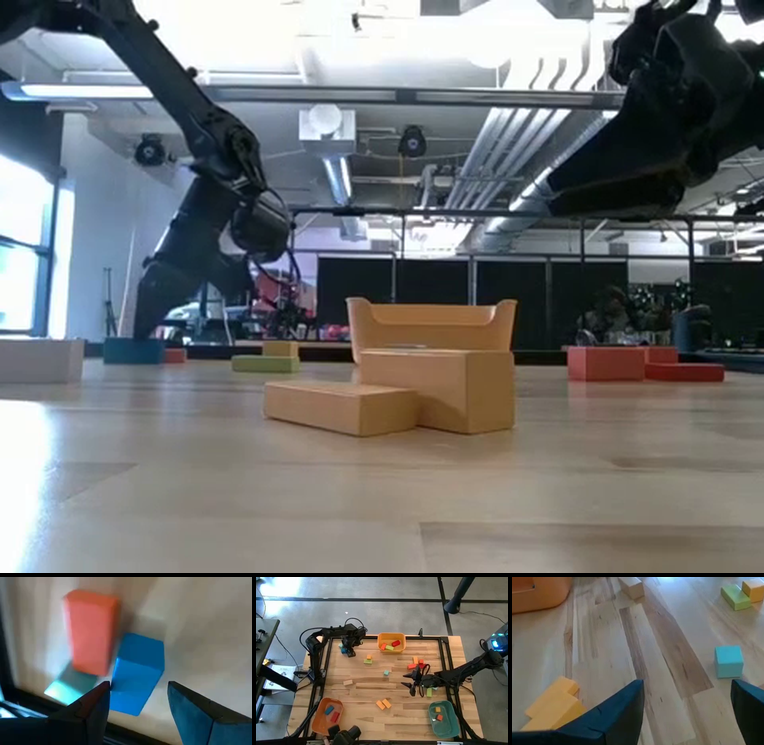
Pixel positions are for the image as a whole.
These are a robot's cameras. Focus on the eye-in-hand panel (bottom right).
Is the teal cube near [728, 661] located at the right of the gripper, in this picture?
Yes
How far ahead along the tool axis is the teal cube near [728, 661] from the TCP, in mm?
134 mm
